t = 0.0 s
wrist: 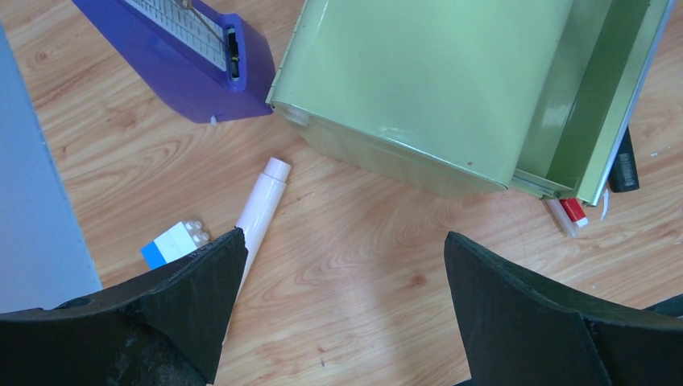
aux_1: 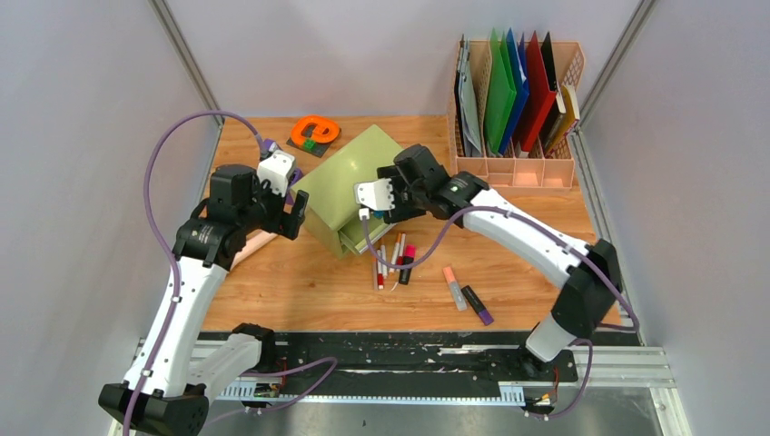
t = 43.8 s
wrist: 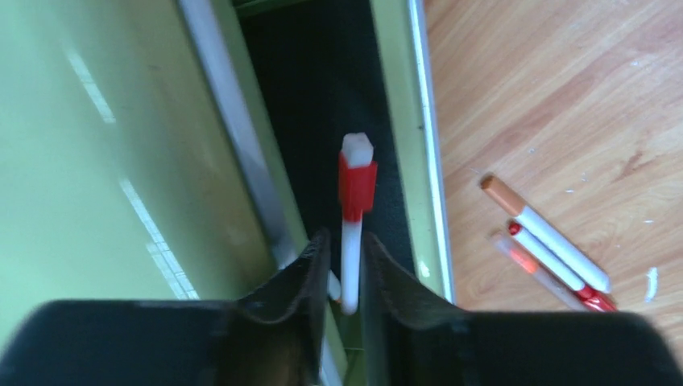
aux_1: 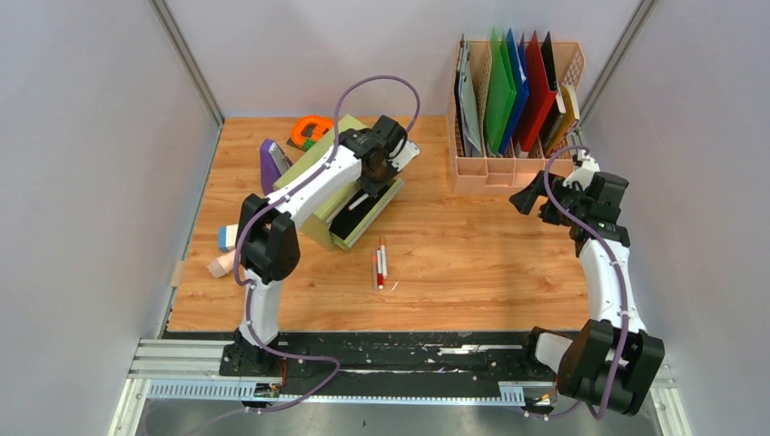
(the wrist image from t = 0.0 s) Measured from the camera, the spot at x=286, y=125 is 39.8 centimeters away.
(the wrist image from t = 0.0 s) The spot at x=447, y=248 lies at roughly 14.6 centimeters from the camera.
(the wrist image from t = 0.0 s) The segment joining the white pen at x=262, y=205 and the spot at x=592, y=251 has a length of 34.7 centimeters.
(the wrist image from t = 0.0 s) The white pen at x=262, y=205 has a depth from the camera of 37.0 centimeters.
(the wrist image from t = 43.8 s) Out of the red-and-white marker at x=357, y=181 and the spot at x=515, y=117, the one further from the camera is the spot at x=515, y=117.
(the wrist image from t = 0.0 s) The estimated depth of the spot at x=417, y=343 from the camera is 37.2 centimeters.
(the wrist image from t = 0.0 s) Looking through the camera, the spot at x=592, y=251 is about 35.8 centimeters away.
